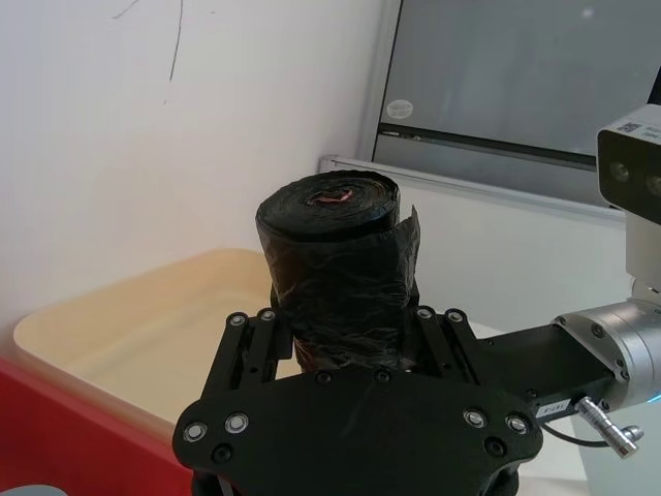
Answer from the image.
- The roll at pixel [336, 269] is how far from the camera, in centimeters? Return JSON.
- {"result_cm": 14.6}
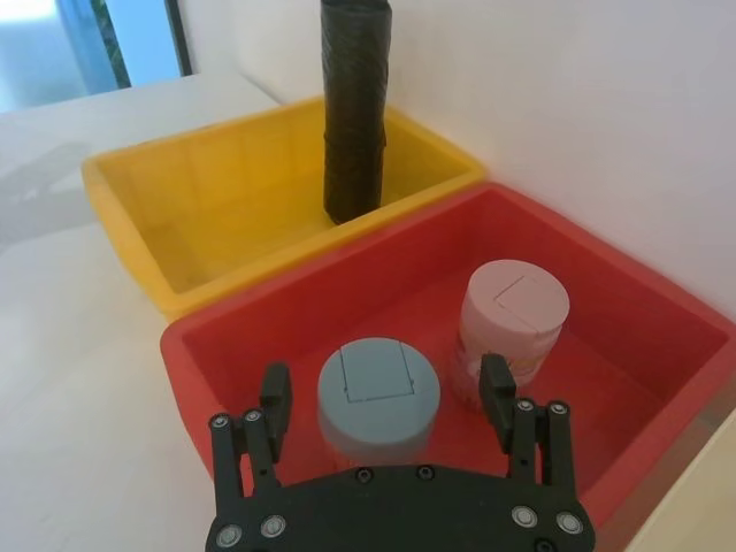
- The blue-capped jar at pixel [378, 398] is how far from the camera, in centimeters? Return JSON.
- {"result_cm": 17.4}
